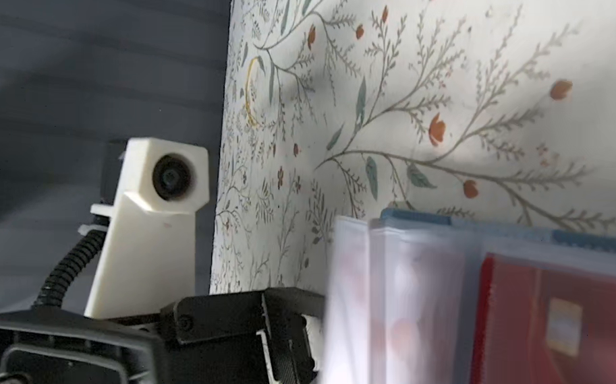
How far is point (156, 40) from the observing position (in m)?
0.66

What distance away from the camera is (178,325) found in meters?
0.21

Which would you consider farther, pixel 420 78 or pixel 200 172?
pixel 200 172

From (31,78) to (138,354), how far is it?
58.8cm

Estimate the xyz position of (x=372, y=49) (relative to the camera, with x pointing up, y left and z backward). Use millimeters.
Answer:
(68, -35, -235)

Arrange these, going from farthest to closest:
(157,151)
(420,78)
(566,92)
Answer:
1. (157,151)
2. (420,78)
3. (566,92)

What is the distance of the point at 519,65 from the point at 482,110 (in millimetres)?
19

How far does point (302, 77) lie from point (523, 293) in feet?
0.84

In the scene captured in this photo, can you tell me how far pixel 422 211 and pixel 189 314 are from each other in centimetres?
11.7

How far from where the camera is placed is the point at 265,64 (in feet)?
1.45

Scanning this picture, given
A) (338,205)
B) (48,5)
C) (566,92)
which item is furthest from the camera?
(48,5)

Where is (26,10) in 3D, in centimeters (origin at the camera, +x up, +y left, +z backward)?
(20.0, 32.6, -61.3)

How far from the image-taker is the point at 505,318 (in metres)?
0.12

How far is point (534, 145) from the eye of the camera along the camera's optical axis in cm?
12.8

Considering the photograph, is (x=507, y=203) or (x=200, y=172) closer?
(x=507, y=203)

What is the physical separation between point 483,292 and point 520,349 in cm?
1.9

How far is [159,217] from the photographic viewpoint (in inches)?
9.22

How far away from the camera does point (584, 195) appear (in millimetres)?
110

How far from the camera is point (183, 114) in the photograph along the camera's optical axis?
67.7cm

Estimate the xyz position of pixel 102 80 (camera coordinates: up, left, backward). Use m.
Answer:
(0.132, 0.256, -0.643)

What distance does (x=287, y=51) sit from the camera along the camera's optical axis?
0.38 m

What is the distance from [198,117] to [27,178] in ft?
0.71
